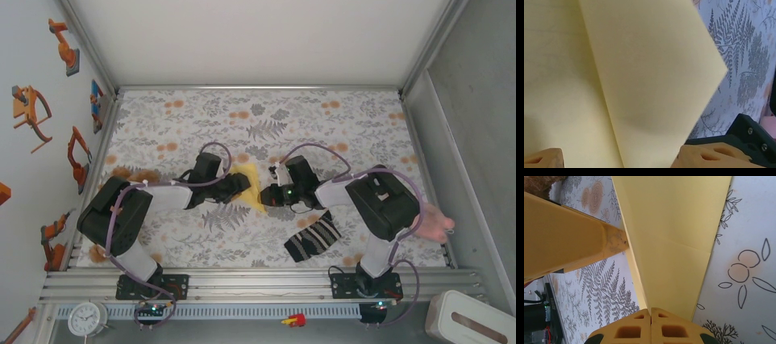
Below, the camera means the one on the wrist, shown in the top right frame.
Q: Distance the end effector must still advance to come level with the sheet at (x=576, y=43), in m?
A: 0.029 meters
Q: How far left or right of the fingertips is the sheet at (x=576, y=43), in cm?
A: 1.9 centimeters to the left
